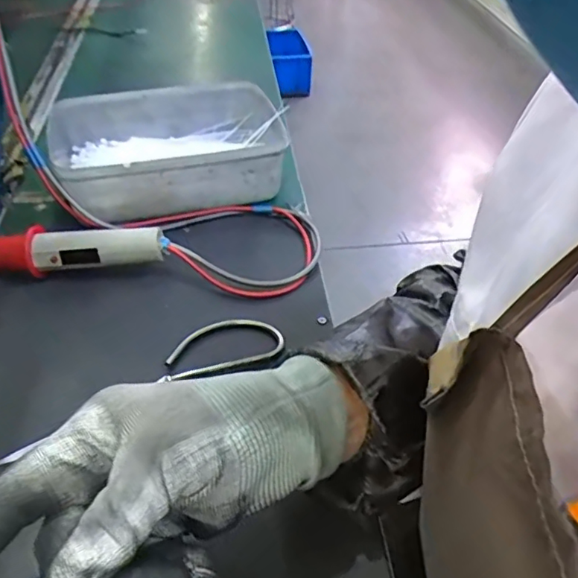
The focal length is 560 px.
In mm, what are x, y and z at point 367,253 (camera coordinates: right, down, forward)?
(231, -104, 1633)

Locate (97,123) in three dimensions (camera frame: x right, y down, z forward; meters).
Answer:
(-0.210, -0.183, 0.613)

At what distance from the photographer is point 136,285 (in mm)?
469

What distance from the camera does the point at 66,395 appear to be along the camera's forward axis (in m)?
0.42

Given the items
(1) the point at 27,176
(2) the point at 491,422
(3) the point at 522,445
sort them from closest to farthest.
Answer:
(3) the point at 522,445, (2) the point at 491,422, (1) the point at 27,176

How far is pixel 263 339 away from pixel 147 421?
0.22 metres

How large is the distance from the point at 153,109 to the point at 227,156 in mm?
172

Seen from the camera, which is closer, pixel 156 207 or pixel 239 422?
pixel 239 422

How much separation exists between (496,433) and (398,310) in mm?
150

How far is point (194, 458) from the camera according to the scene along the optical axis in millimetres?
211

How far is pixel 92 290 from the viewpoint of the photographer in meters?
0.47

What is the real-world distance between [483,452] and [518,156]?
0.12m

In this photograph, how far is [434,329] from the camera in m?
0.33

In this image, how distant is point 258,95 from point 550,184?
453 millimetres

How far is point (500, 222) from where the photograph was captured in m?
0.23

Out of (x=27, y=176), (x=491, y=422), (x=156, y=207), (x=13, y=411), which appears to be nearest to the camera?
(x=491, y=422)

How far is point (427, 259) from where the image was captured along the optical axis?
1.66 m

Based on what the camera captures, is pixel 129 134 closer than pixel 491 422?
No

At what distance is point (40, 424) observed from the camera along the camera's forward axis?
393 millimetres

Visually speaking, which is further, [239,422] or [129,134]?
[129,134]

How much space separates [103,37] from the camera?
889 millimetres

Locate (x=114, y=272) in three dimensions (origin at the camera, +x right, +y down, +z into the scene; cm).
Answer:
(-14.7, -1.3, 46.7)

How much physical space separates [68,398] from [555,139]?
14.21 inches
